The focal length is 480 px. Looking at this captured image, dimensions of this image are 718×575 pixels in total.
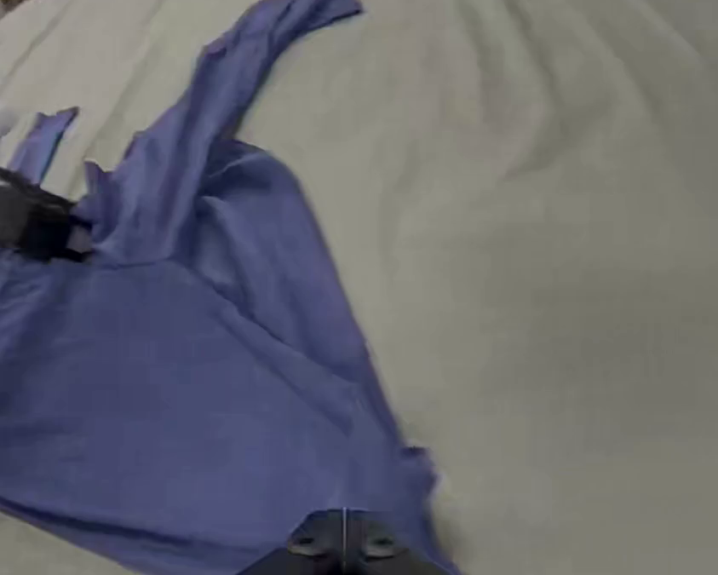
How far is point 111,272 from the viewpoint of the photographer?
319 mm

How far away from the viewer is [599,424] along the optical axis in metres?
0.201

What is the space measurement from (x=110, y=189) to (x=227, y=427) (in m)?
0.247

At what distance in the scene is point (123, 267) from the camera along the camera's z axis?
31.9 cm

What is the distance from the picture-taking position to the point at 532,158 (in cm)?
28.1

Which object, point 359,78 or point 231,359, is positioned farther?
point 359,78

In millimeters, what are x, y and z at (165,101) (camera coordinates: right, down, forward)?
(-185, -181, 423)

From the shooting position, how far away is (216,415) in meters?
0.244

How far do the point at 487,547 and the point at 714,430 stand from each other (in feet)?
0.398

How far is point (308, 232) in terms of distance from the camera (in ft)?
0.957

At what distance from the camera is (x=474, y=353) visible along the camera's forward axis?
0.234m

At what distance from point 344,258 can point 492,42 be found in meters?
0.227

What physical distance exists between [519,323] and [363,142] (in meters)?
0.166

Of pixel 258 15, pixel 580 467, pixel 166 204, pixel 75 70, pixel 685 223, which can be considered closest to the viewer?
pixel 580 467

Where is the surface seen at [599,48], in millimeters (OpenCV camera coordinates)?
(187, -185, 319)

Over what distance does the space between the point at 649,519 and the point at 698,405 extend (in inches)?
2.35

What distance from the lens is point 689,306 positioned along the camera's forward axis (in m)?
0.215

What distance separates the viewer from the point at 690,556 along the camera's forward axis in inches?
6.23

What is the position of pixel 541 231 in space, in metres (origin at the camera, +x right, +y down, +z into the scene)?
(0.101, -0.032, 0.257)

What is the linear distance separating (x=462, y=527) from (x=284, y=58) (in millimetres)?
397

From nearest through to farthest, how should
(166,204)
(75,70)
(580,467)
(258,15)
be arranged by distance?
(580,467), (166,204), (258,15), (75,70)

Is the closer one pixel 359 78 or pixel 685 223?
pixel 685 223

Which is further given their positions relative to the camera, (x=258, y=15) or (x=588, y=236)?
(x=258, y=15)
